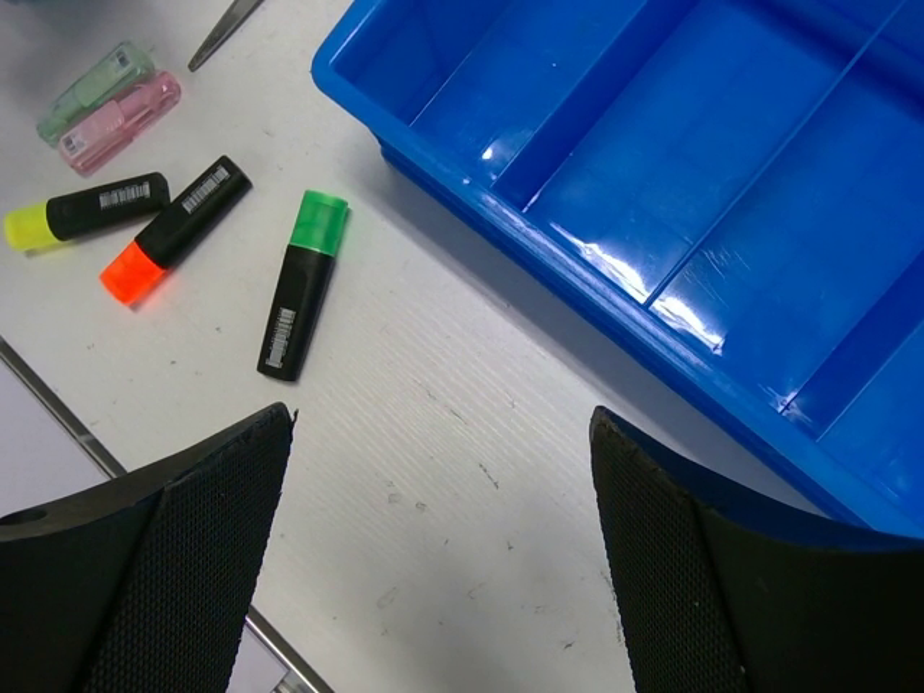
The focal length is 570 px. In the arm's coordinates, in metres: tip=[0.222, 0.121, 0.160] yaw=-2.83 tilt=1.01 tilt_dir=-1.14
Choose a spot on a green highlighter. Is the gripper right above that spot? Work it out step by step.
Green highlighter: pixel (126, 65)
Where the gripper would land: (502, 419)
Gap right in the image ~ -0.230 m
Gap up in the image ~ 0.211 m
Image right, in the arm's axes = (cos(yaw), sin(yaw)) = (cos(-2.83), sin(-2.83)) = (-0.952, -0.307)
Image up, in the arm's axes = (-sin(yaw), cos(yaw)) = (0.307, -0.952)
Move = gap right * image right + gap up * image up = -0.230 * (-0.952, -0.307) + 0.211 * (0.307, -0.952) = (0.284, -0.130) m
Goal = tip + move = (0.222, 0.121) + (0.284, -0.130) = (0.506, -0.009) m
Distance to move = sqrt(0.284**2 + (-0.130)**2) = 0.312 m
Lined up (within 0.02 m)? 0.312 >= 0.02, so no
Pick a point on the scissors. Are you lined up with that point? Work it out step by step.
Scissors: pixel (223, 32)
Where the gripper would land: (502, 419)
Gap right in the image ~ -0.173 m
Gap up in the image ~ 0.234 m
Image right, in the arm's axes = (cos(yaw), sin(yaw)) = (cos(-2.83), sin(-2.83)) = (-0.952, -0.307)
Image up, in the arm's axes = (-sin(yaw), cos(yaw)) = (0.307, -0.952)
Move = gap right * image right + gap up * image up = -0.173 * (-0.952, -0.307) + 0.234 * (0.307, -0.952) = (0.237, -0.170) m
Goal = tip + move = (0.222, 0.121) + (0.237, -0.170) = (0.459, -0.049) m
Distance to move = sqrt(0.237**2 + (-0.170)**2) = 0.292 m
Lined up (within 0.02 m)? 0.292 >= 0.02, so no
